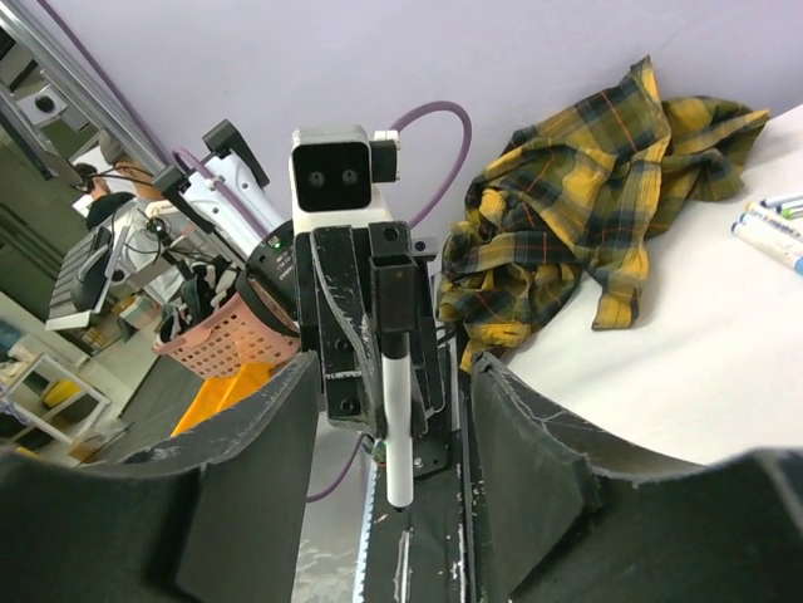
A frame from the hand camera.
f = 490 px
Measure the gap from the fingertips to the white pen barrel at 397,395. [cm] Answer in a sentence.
The Euclidean distance from the gripper fingertips to the white pen barrel at 397,395 is 2.1 centimetres.
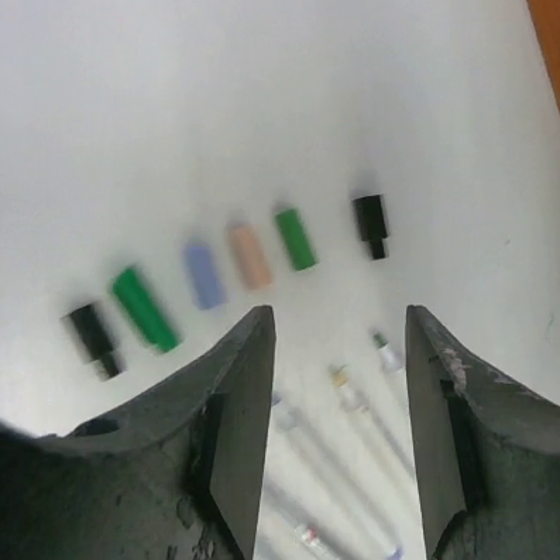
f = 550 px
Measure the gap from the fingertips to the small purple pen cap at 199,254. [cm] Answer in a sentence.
The Euclidean distance from the gripper fingertips to the small purple pen cap at 199,254 is 12.6 centimetres.
